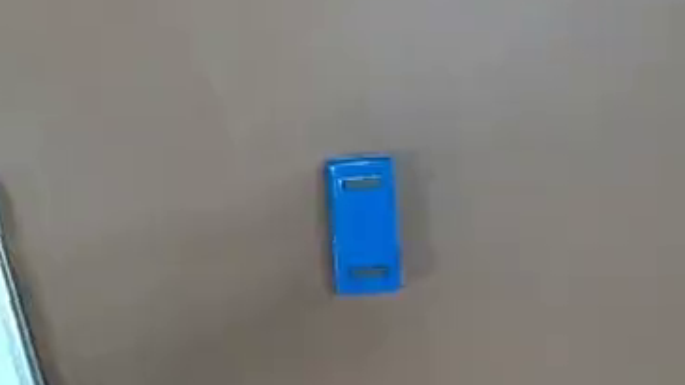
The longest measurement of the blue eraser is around 11 centimetres.
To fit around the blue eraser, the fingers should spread 5 centimetres.
